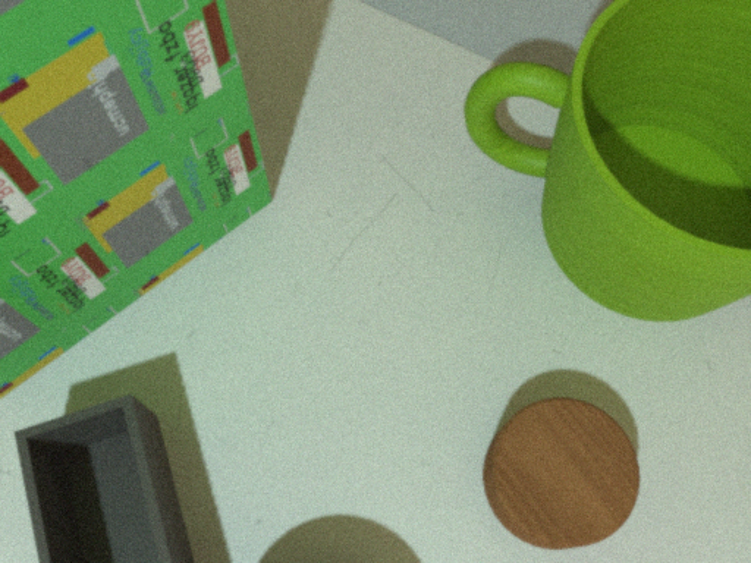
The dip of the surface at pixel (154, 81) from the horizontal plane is 90°.
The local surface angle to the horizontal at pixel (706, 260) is 88°.
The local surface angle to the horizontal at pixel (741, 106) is 83°.
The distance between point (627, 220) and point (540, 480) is 78mm.
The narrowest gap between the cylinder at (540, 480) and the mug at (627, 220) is 36mm.
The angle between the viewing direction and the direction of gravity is 20°.
